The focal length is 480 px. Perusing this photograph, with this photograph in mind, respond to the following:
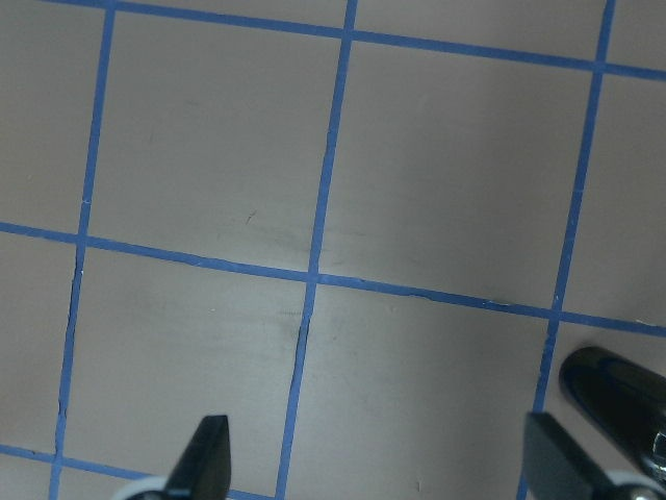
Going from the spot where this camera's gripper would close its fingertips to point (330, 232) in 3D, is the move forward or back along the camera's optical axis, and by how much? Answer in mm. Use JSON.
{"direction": "forward", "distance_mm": 318}

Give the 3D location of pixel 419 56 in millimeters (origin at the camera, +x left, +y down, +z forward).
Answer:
(-79, -185, 463)

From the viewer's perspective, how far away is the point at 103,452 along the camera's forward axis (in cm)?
50.7

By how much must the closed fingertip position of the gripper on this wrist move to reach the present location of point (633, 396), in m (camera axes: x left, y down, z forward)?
(-0.211, 0.052, 0.200)

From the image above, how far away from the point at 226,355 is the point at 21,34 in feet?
1.270

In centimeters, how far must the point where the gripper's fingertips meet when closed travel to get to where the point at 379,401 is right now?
34.0

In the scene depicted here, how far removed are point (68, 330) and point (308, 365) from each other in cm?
25.4

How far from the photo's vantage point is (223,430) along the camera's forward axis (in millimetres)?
138

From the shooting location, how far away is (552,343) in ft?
1.550

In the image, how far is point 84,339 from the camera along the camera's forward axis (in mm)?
501

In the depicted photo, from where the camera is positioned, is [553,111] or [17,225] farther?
[17,225]

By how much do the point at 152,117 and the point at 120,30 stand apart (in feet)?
0.300

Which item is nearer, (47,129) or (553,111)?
(553,111)

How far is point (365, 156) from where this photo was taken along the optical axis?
1.548ft

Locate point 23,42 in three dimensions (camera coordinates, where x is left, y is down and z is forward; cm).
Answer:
(31.9, -21.0, 48.6)

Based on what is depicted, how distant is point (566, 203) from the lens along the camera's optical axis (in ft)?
1.519

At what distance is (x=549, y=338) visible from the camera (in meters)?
0.472

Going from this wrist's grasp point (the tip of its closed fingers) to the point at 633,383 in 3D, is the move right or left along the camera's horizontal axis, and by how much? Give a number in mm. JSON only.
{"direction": "right", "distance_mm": 218}

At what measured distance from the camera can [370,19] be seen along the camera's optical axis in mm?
464

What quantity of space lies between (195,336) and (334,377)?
14.9cm

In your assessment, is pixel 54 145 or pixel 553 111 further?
pixel 54 145

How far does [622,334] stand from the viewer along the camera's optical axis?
1.536 ft

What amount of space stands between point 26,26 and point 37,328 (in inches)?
12.19

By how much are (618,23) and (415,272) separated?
0.302 metres

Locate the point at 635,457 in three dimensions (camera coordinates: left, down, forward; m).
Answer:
(-0.210, 0.147, 0.338)
